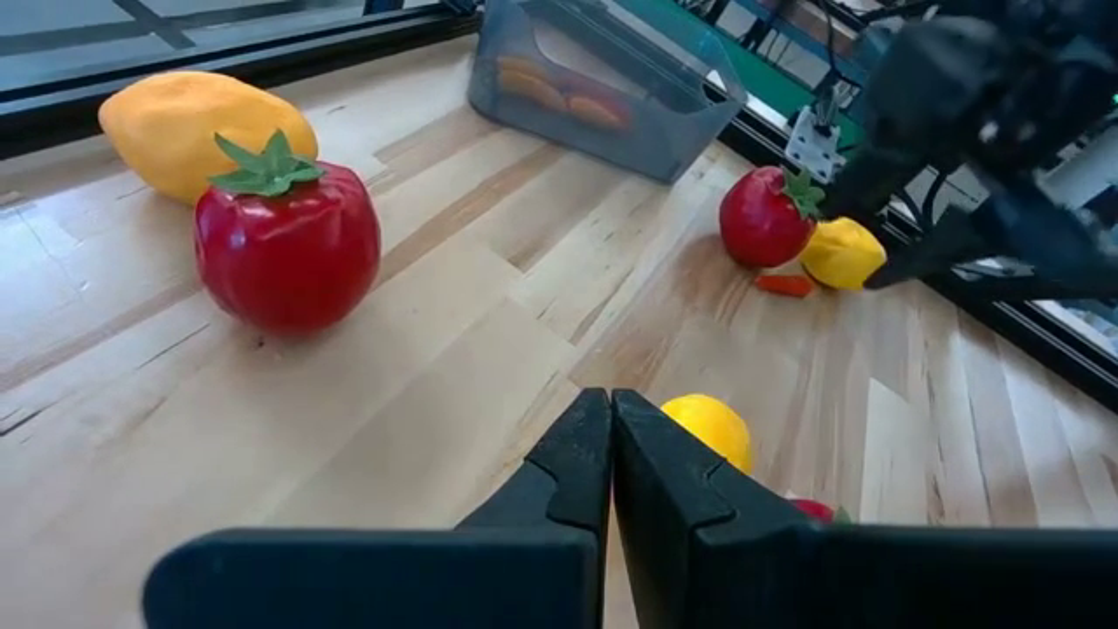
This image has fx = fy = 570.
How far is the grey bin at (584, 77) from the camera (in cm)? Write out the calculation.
Real span ≈ 18.5 cm
Edges: (476, 57), (736, 112)
Span in pixels = √((736 - 476)² + (112 - 57)²) = 266 px
Depth = focal length · real span / span in pixels = 570 · 18.5 / 266 = 39.6 cm
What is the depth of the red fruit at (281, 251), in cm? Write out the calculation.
Real span ≈ 6.3 cm
Edges: (257, 326), (312, 161)
Span in pixels = √((312 - 257)² + (326 - 161)²) = 174 px
Depth = focal length · real span / span in pixels = 570 · 6.3 / 174 = 20.6 cm
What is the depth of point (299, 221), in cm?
19.2
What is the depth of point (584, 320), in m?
0.309
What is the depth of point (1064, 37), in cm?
24.5
